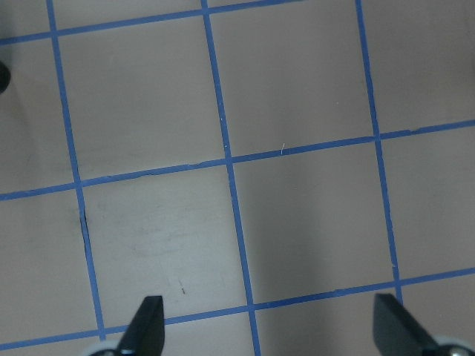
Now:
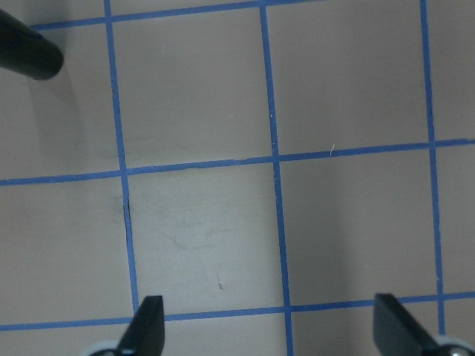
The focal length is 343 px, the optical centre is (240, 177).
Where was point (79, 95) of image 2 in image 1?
[28, 110]
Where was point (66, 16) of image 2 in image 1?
[11, 33]
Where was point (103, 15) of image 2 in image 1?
[48, 30]
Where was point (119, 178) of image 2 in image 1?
[73, 190]
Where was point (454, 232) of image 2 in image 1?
[405, 220]
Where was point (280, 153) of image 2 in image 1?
[232, 155]
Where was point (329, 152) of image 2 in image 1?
[280, 151]
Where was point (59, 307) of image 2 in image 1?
[19, 326]
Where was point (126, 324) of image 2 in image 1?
[90, 337]
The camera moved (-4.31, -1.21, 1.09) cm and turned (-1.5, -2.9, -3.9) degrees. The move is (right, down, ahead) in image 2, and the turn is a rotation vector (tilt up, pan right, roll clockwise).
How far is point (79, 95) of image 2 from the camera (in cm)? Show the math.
Same point in image 1: (28, 110)
Lens distortion: small
With the camera's turn undone = (28, 110) rotated by (1.5, 2.9, 3.9) degrees = (55, 89)
Parallax in x = 55 - 79 = -24 px
Pixels from centre = 55 - 240 = -185 px
Depth = (focal length × move right - pixels from centre × move ahead) / parallax = (343 × (-4.31) - (-185) × 1.09) / (-24) = (-1478.33 - (-201.65)) / (-24) = -1276.68 / (-24) = 53.2 cm
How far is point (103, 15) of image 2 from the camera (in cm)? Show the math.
Same point in image 1: (48, 30)
Lens distortion: small
With the camera's turn undone = (48, 30) rotated by (1.5, 2.9, 3.9) degrees = (79, 11)
Parallax in x = 79 - 103 = -24 px
Pixels from centre = 79 - 240 = -161 px
Depth = (focal length × move right - pixels from centre × move ahead) / parallax = (343 × (-4.31) - (-161) × 1.09) / (-24) = (-1478.33 - (-175.49)) / (-24) = -1302.84 / (-24) = 54.3 cm
